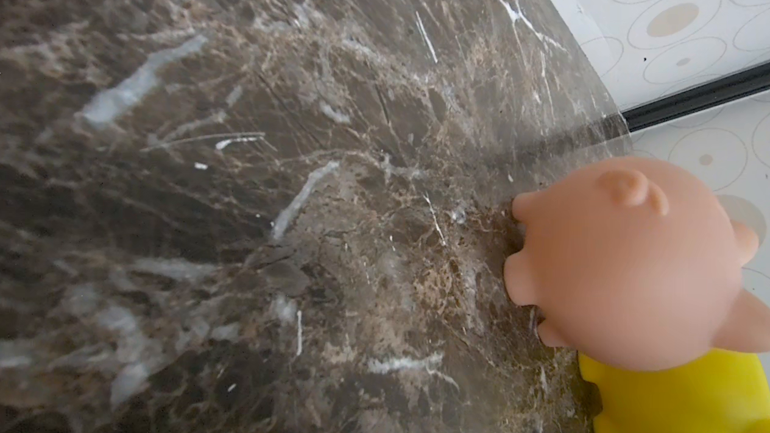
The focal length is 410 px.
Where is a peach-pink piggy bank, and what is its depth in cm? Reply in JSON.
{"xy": [633, 255], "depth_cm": 19.3}
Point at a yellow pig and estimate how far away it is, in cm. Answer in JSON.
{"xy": [694, 420], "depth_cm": 25.5}
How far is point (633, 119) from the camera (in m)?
0.75
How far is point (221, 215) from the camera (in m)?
0.11
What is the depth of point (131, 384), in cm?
9.0
